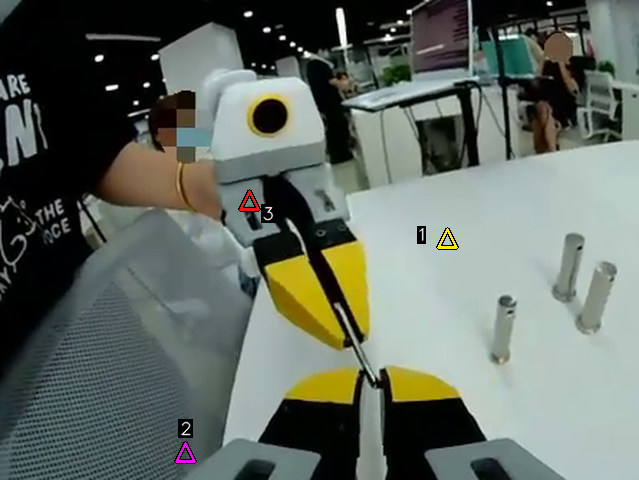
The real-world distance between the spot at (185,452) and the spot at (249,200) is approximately 9.2 inches.
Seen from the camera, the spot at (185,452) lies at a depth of 8.2 inches.
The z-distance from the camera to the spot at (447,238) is 14.8 inches.
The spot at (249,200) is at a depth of 7.3 inches.
